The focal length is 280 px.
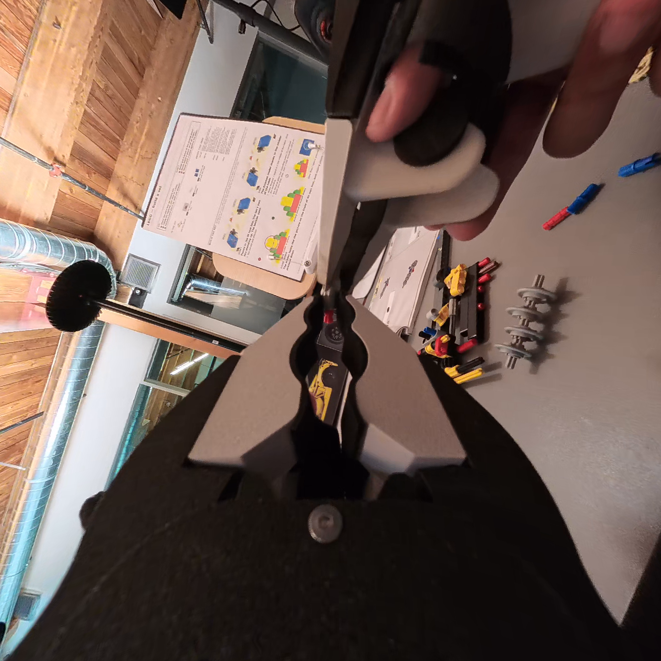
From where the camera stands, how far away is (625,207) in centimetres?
13.4

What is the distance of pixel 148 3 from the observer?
3054mm

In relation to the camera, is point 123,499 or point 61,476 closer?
point 123,499

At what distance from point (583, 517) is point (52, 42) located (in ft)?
12.987

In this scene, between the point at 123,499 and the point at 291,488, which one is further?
the point at 291,488

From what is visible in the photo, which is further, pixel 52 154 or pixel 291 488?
pixel 52 154

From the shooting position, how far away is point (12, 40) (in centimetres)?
213.4

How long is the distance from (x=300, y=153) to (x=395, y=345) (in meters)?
0.578

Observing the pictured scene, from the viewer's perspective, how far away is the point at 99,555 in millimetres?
49

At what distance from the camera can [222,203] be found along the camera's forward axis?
593mm

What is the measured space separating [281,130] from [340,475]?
2.130 ft

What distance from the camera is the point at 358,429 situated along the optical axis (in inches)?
2.80

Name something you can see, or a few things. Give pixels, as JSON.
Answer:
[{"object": "small red pin", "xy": [328, 317]}]

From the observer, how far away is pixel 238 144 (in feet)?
1.930

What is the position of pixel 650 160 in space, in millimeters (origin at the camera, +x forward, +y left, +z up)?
(125, -144, 76)

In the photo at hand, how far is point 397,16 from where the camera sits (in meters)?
0.085

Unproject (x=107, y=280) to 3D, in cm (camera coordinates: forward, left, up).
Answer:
(164.3, 132.3, 29.9)

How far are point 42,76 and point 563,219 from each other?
379.2cm
